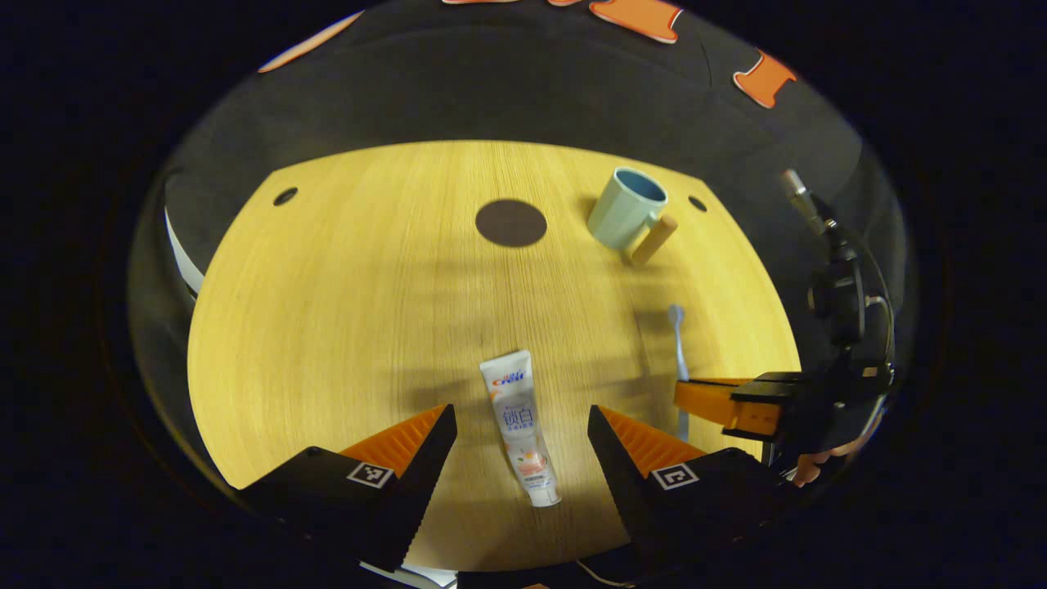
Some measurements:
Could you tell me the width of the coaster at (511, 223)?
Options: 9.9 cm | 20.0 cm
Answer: 9.9 cm
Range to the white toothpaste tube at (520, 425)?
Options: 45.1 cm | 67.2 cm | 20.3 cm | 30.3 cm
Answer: 20.3 cm
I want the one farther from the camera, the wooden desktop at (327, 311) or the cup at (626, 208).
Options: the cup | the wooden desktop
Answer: the cup
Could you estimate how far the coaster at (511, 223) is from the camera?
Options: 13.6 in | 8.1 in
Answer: 13.6 in
